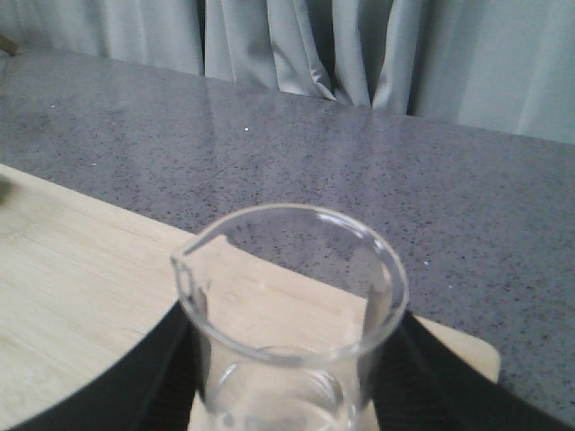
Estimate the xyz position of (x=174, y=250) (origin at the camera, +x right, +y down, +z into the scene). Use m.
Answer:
(-0.061, 0.023, 0.231)

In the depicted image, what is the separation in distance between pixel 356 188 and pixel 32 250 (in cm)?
21.6

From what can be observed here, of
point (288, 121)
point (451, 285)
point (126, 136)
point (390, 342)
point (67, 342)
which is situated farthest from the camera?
point (288, 121)

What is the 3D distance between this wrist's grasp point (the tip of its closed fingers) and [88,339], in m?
0.103

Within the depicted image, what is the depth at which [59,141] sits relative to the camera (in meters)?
0.401

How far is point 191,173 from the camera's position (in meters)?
0.352

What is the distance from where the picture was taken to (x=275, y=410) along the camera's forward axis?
0.094 meters

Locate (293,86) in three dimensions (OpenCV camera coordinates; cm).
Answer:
(0.3, -15.0, 55.4)

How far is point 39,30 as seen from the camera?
734 millimetres

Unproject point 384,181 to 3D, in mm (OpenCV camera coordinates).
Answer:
(74, -19, 347)

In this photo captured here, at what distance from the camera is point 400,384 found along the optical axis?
9.0 cm

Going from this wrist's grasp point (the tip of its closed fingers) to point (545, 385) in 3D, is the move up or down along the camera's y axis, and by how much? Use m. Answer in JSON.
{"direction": "down", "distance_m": 0.043}

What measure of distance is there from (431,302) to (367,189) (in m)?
0.124

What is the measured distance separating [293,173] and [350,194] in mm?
54

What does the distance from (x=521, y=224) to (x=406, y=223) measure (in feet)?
0.251

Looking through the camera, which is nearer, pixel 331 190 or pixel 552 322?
pixel 552 322

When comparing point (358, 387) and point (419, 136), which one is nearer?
point (358, 387)

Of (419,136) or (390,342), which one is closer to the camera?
(390,342)

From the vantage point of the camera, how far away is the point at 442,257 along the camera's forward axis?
0.262 metres

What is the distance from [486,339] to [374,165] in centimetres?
19.4

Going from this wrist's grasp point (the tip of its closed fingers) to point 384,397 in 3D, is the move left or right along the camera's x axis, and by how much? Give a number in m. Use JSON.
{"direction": "right", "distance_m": 0.021}

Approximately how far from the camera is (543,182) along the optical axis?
352 mm

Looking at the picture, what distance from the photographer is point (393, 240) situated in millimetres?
276

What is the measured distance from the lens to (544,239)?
0.923ft

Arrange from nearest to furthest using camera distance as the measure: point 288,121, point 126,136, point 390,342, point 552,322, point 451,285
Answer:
1. point 390,342
2. point 552,322
3. point 451,285
4. point 126,136
5. point 288,121

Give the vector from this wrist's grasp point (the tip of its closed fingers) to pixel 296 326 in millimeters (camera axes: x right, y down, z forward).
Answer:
(1, 4, 14)

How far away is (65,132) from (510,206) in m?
0.390
